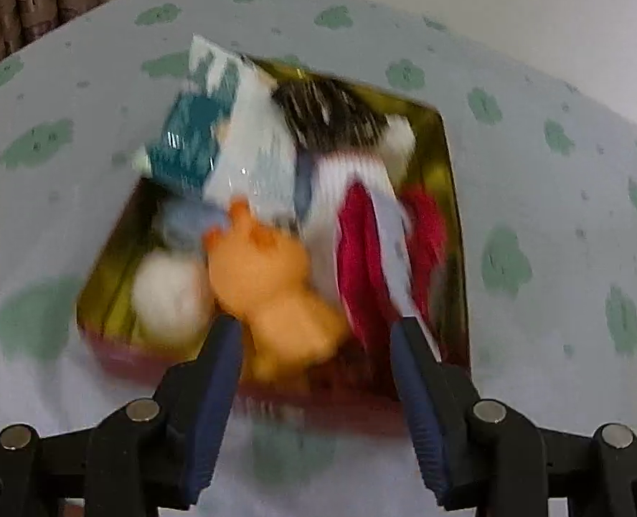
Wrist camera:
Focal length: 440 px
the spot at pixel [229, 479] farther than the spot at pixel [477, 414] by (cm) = 10.4
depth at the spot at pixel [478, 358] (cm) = 25.7
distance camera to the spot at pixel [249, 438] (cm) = 19.9
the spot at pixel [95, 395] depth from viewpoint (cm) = 19.0
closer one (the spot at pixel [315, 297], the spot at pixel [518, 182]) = spot at pixel [315, 297]
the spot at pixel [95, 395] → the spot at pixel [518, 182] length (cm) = 37.0
